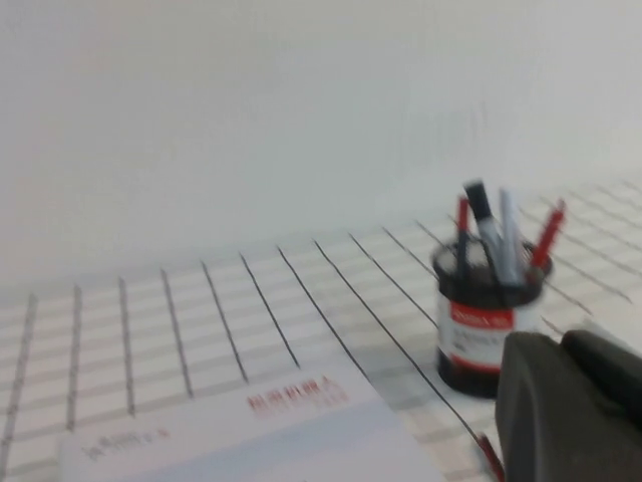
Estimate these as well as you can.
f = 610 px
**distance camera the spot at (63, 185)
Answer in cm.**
Roughly 66.6 cm from the viewpoint.

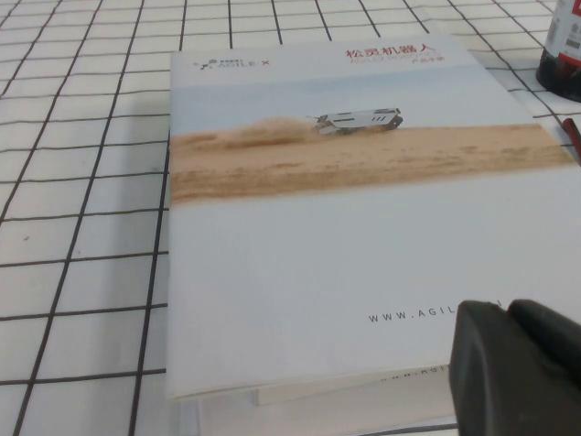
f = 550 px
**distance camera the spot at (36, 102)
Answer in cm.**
Roughly 46.5 cm from the viewpoint.

